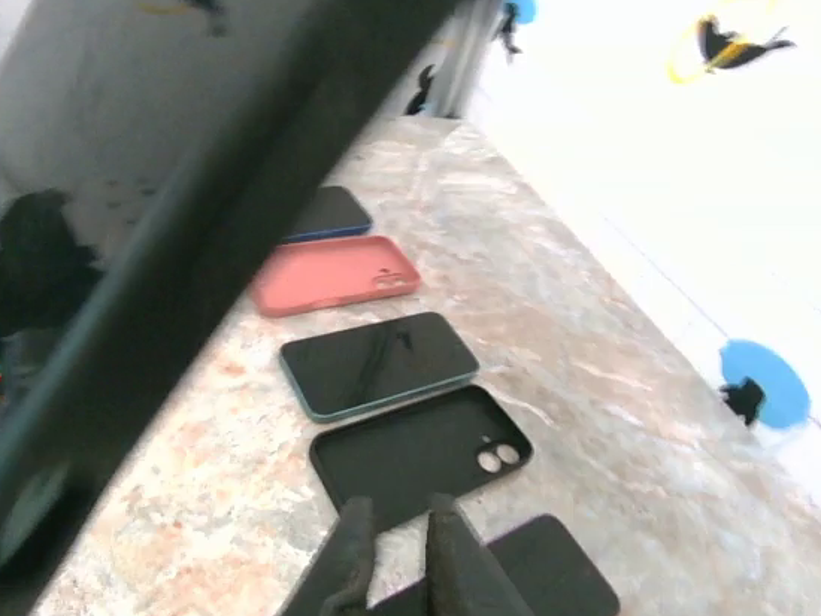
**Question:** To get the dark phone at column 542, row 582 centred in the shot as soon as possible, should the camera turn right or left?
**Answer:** right

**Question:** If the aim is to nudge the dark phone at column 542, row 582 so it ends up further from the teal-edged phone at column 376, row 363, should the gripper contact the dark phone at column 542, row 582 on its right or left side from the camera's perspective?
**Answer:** left

